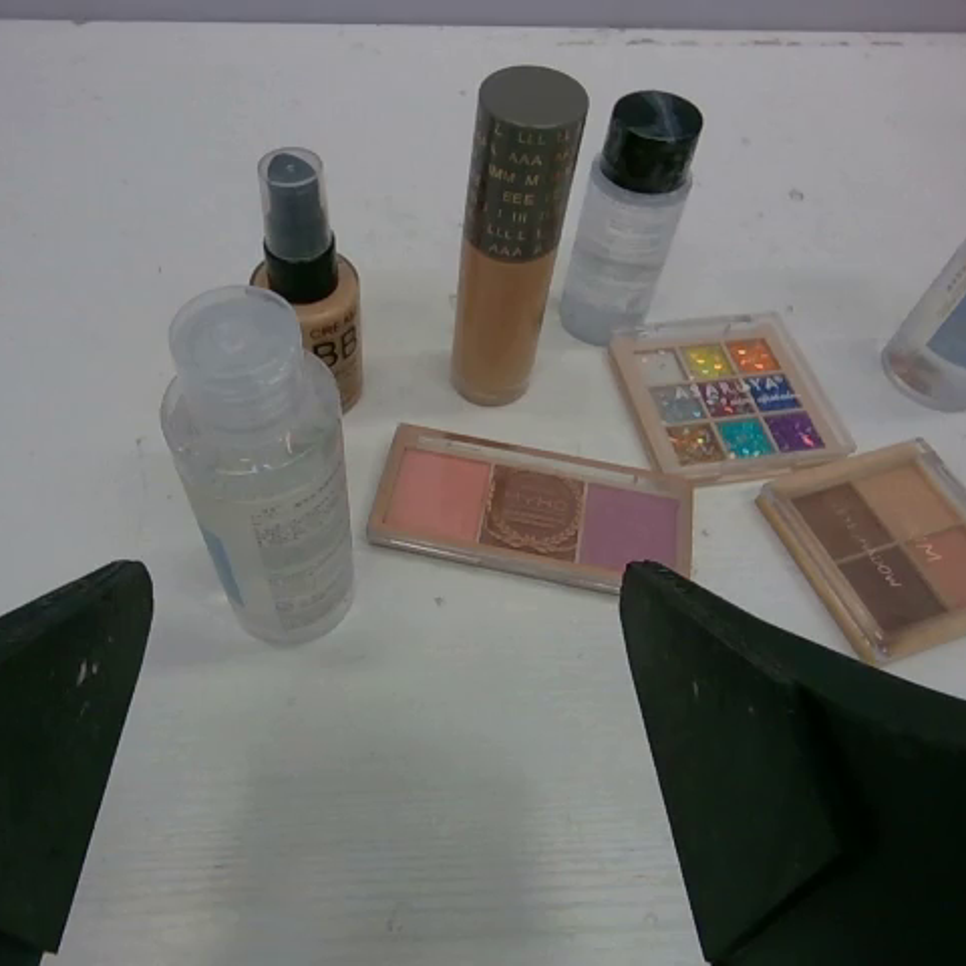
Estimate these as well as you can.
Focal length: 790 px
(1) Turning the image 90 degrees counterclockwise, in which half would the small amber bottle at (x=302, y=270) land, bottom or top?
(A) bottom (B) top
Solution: A
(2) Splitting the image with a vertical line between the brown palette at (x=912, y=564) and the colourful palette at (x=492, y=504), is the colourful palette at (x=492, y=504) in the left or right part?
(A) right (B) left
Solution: B
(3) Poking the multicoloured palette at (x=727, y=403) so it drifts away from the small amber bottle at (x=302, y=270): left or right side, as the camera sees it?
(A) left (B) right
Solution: A
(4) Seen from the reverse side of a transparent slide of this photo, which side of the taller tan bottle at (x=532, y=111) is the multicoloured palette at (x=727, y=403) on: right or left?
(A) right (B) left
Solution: B
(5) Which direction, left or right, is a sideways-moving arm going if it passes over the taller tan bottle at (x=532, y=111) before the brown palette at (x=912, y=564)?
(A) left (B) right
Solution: B
